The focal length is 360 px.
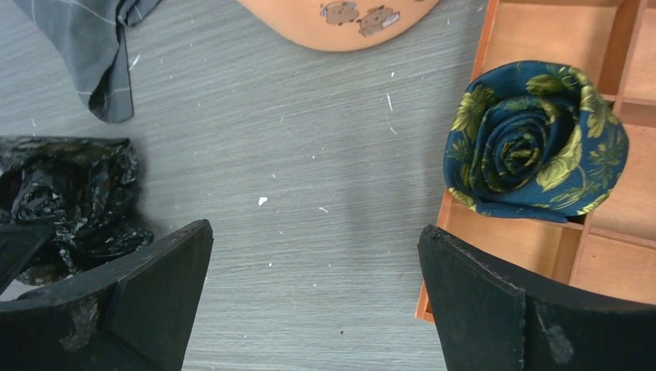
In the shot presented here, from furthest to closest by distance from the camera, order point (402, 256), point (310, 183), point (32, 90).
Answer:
point (32, 90) → point (310, 183) → point (402, 256)

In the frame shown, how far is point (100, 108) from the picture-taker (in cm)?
40.8

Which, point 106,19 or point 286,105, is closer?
point 286,105

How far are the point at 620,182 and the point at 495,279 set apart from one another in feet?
0.801

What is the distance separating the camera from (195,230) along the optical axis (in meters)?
0.134

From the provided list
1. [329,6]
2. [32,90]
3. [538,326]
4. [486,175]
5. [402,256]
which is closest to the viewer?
[538,326]

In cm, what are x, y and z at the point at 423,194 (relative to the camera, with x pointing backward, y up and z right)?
(-30.7, -0.8, 8.2)

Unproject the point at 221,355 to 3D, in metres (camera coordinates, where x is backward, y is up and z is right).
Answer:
(-0.361, -0.175, -0.109)

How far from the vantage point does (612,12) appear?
0.878ft

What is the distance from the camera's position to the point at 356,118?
0.329m

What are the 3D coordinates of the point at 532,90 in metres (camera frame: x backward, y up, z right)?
(-0.233, 0.062, 0.133)

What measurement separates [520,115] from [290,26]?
0.183 metres

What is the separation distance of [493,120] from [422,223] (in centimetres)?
10.0

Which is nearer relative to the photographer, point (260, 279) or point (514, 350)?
point (514, 350)

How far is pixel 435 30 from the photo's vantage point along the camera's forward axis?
0.311m

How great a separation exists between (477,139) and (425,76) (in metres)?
0.088

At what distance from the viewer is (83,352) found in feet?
0.227

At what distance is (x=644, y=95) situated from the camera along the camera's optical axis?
0.259 m

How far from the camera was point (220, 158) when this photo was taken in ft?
1.226

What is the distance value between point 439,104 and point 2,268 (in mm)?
396

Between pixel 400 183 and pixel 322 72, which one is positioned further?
pixel 322 72

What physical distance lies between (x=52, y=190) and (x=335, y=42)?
297mm

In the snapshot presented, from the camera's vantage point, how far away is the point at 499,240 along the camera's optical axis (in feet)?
0.927
